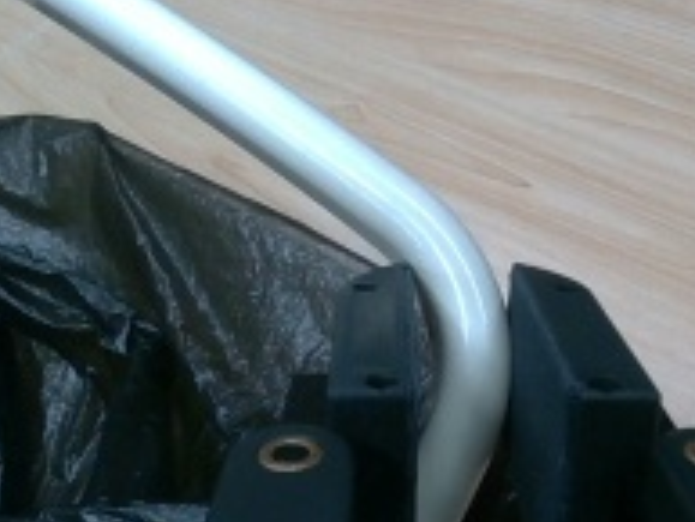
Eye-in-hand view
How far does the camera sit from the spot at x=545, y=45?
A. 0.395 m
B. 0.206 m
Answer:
A
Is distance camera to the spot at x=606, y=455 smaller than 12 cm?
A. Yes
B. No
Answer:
A
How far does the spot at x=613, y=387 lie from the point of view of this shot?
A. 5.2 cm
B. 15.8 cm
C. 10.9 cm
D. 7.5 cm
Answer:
D
